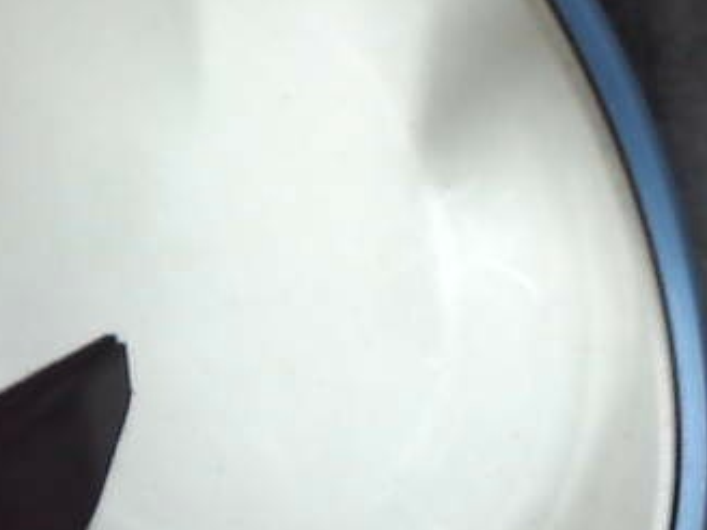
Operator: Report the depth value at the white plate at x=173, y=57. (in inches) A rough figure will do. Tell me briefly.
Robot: Maybe 7 inches.
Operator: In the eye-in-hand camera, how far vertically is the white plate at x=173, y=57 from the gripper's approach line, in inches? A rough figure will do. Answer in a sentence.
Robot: Jog 1 inch up.
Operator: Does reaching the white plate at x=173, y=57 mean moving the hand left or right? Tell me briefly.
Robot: Easy: left.
